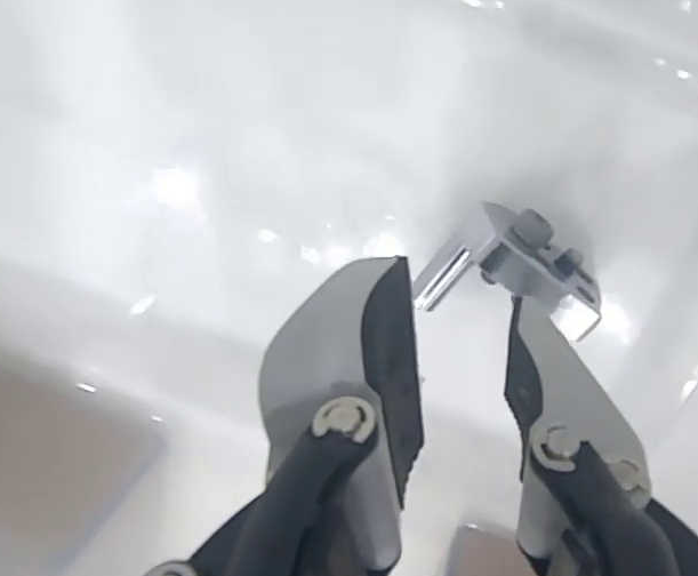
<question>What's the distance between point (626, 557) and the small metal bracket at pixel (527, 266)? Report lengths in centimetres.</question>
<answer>around 7.2 cm</answer>
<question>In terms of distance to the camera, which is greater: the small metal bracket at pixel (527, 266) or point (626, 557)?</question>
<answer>the small metal bracket at pixel (527, 266)</answer>
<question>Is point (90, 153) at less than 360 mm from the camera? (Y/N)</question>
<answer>Y</answer>
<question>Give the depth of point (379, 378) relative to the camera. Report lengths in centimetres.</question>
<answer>around 10.6 cm</answer>
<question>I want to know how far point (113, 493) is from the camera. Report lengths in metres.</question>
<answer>around 0.183 m</answer>
